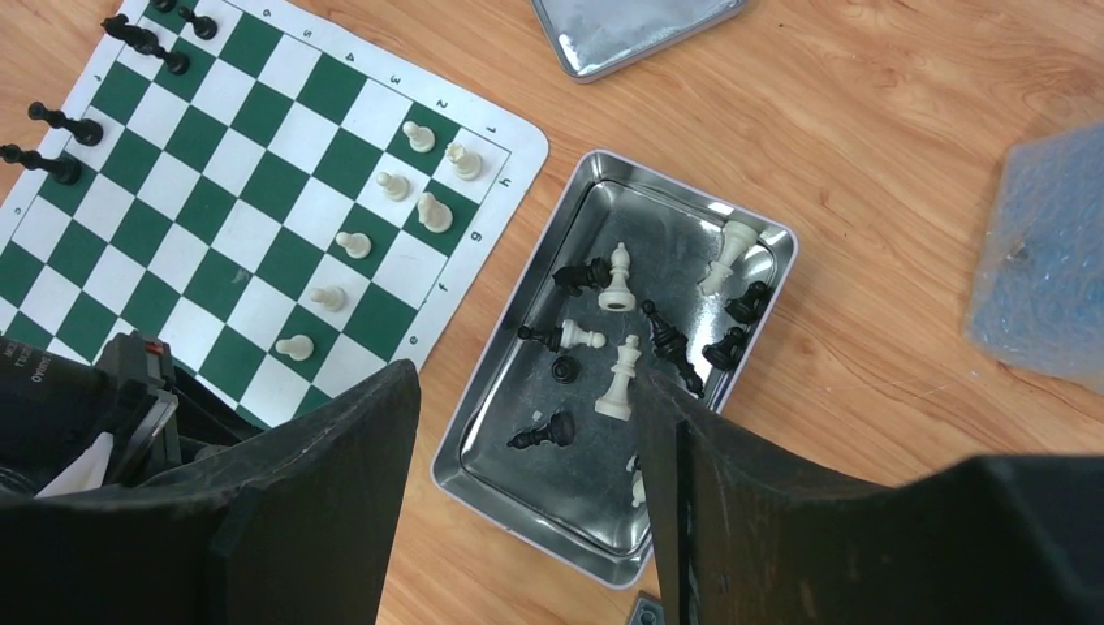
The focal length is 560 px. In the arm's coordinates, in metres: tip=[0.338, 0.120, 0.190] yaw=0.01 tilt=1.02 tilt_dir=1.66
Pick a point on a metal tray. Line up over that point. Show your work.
Metal tray: at (550, 491)
Spot straight below the gripper: (580, 381)
Offset right in the picture ≈ -0.018 m
Offset up in the picture ≈ -0.062 m
Picture right, in the arm's axes = (cos(yaw), sin(yaw)) = (cos(0.01), sin(0.01)) = (1.000, 0.010)
Picture up, in the arm's axes = (-sin(yaw), cos(yaw)) = (-0.010, 1.000)
Move = offset right × picture right + offset up × picture up = -0.018 × (1.000, 0.010) + (-0.062) × (-0.010, 1.000) = (-0.017, -0.062) m
Goal = tip + move = (0.338, 0.120) + (-0.017, -0.062) = (0.321, 0.058) m
Distance to move = √((-0.017)² + (-0.062)²) = 0.064 m
Lined up already (within 0.02 m)? 0.064 ≥ 0.02, so no
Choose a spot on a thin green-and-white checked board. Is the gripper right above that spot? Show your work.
Thin green-and-white checked board: at (177, 248)
Spot straight below the gripper: (580, 381)
Offset right in the picture ≈ -0.270 m
Offset up in the picture ≈ 0.089 m
Picture right, in the arm's axes = (cos(yaw), sin(yaw)) = (cos(0.01), sin(0.01)) = (1.000, 0.010)
Picture up, in the arm's axes = (-sin(yaw), cos(yaw)) = (-0.010, 1.000)
Move = offset right × picture right + offset up × picture up = -0.270 × (1.000, 0.010) + 0.089 × (-0.010, 1.000) = (-0.271, 0.086) m
Goal = tip + move = (0.338, 0.120) + (-0.271, 0.086) = (0.067, 0.206) m
Distance to move = √((-0.271)² + 0.086²) = 0.284 m
Lined up (within 0.02 m)? 0.284 ≥ 0.02, so no
